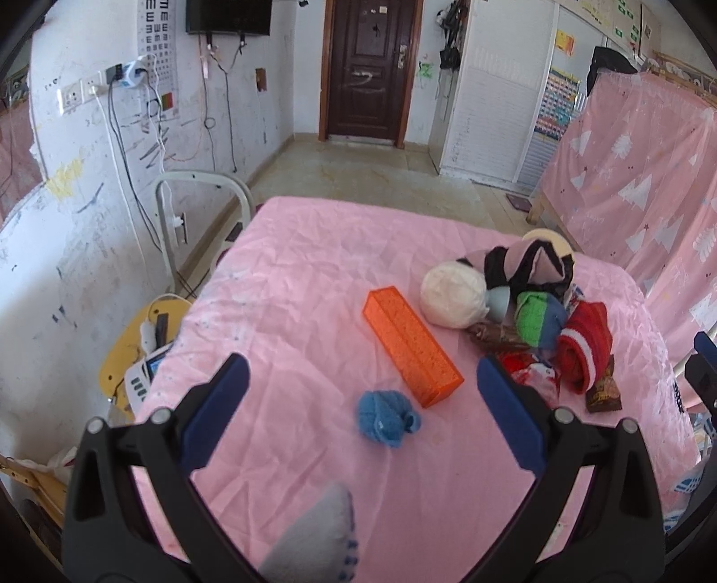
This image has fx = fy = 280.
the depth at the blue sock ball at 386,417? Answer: ~13 cm
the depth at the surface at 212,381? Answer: ~8 cm
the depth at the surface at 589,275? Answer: ~28 cm
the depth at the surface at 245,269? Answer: ~23 cm
